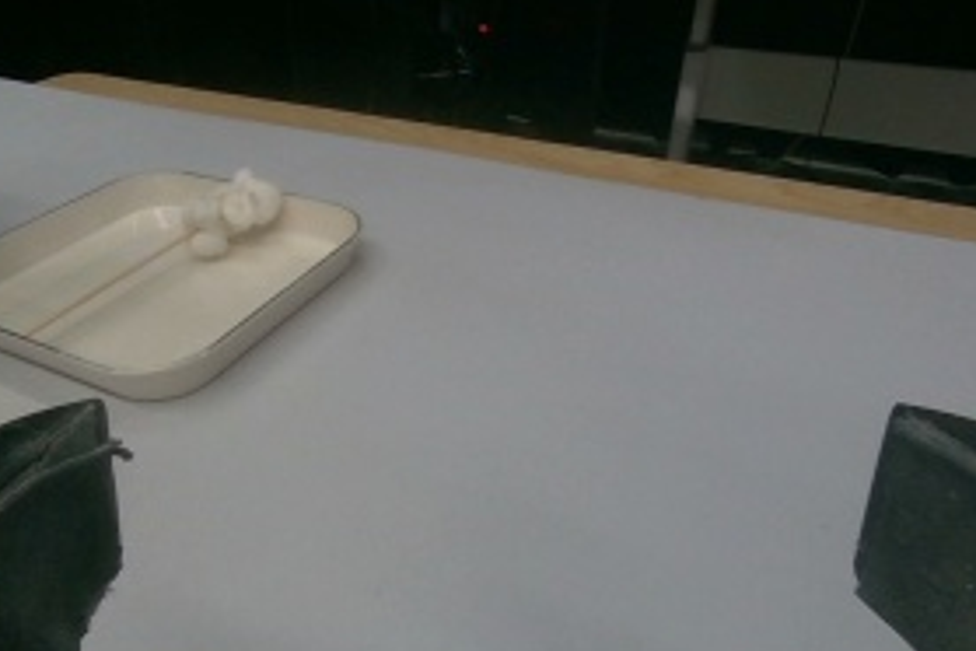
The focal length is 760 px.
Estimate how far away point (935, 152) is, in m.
1.48
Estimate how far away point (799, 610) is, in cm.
19.8
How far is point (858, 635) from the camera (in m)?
0.19
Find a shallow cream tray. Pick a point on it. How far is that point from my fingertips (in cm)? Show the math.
Where the fingertips would meet: at (467, 432), depth: about 11.2 cm
Shallow cream tray: at (173, 386), depth: about 26.9 cm
Forward = object depth - fingertip depth = 26.9 - 11.2 = 15.7 cm
Right of the fingertips: about -9.2 cm
Down from the fingertips: about -0.7 cm
Distance = sqrt(forward^2 + right^2 + down^2) = sqrt(15.7^2 + (-9.2)^2 + (-0.7)^2) = 18.2 cm
